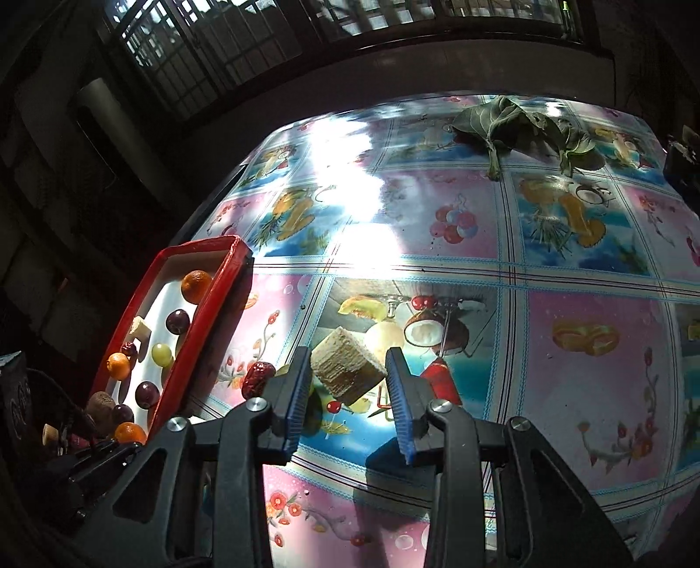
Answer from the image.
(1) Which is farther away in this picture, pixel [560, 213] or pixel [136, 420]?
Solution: Pixel [136, 420]
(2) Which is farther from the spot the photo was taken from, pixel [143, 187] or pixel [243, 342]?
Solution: Pixel [143, 187]
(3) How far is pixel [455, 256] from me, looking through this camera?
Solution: 7.3 inches
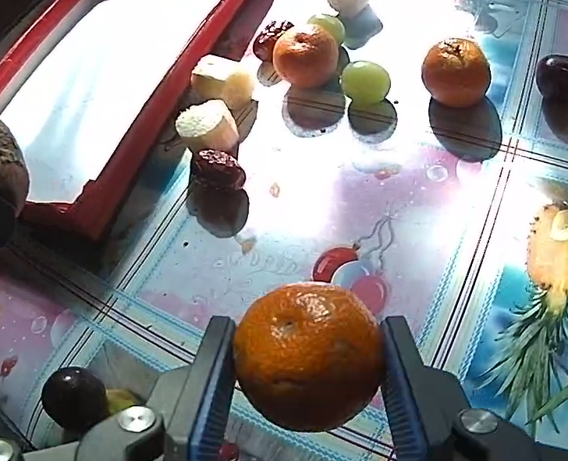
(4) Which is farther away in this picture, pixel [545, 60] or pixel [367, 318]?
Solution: Pixel [545, 60]
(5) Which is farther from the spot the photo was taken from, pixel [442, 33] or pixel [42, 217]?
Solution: Pixel [442, 33]
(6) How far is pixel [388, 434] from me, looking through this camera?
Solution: 6.1 inches
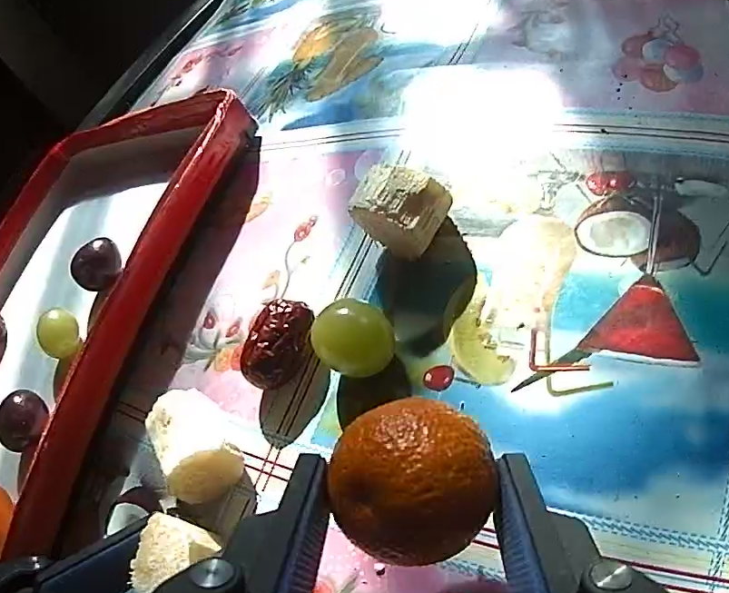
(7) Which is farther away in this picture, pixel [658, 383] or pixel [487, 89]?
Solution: Pixel [487, 89]
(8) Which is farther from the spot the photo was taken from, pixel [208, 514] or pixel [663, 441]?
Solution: Pixel [208, 514]
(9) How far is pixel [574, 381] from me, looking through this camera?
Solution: 5.7 inches
